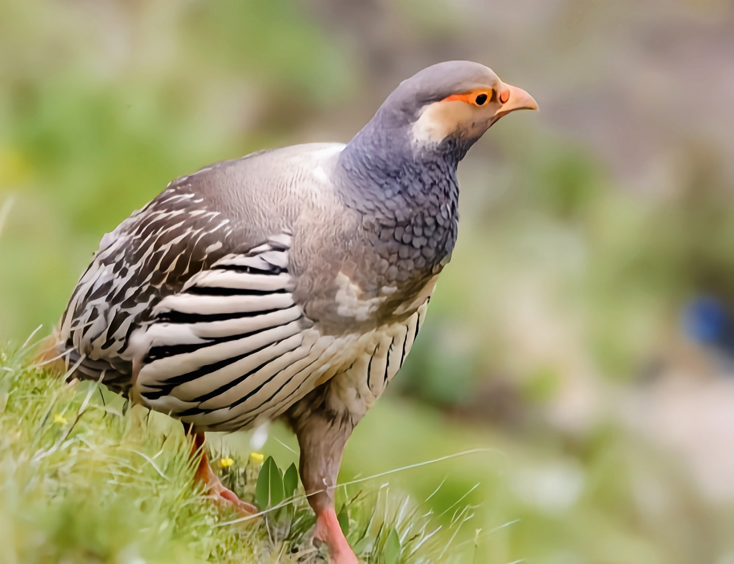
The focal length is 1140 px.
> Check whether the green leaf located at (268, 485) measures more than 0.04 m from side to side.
No.
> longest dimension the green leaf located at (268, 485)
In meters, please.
close to 0.036 m
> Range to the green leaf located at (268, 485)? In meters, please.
Looks like 0.782 m.
